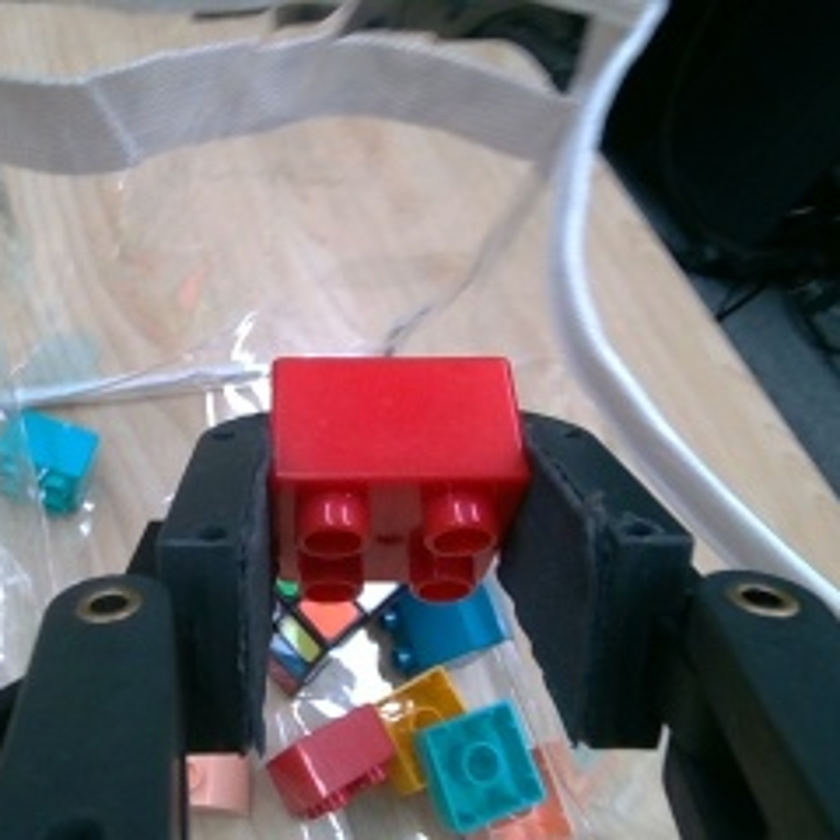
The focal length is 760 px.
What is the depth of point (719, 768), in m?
0.07
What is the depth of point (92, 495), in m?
0.30
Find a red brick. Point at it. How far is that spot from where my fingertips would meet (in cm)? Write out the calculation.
Where the fingertips would meet: at (388, 464), depth ~ 11.2 cm
Red brick: at (393, 463), depth ~ 8.9 cm
Ahead = object depth - fingertip depth = 8.9 - 11.2 = -2.3 cm
Right of the fingertips ~ -0.1 cm
Down from the fingertips ~ -0.1 cm
Total distance = sqrt(ahead**2 + right**2 + down**2) = sqrt((-2.3)**2 + (-0.1)**2 + (-0.1)**2) = 2.3 cm
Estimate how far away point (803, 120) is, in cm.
137.6
